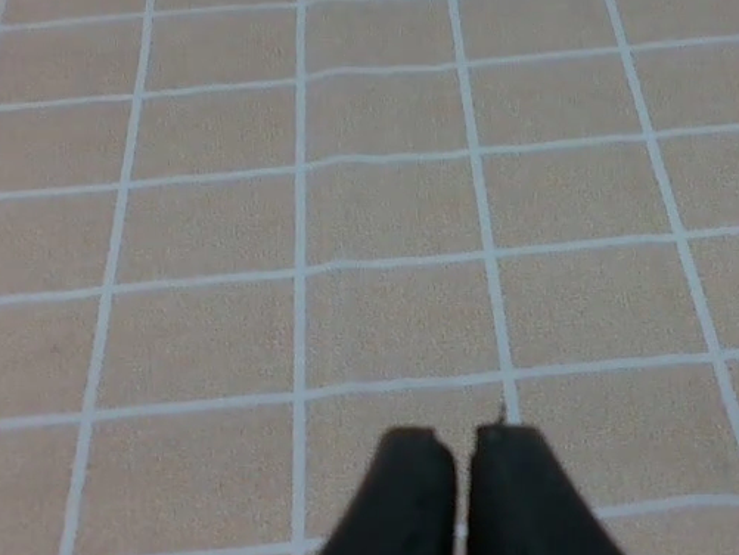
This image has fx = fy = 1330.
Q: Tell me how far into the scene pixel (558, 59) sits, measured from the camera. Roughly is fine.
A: 39 cm
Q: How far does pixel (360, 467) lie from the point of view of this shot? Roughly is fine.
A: 30 cm
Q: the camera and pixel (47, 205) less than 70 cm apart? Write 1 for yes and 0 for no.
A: 1
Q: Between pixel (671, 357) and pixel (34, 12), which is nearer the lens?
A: Pixel (671, 357)
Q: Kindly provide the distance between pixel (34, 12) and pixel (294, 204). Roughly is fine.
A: 13 cm
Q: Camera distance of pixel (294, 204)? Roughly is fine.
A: 35 cm
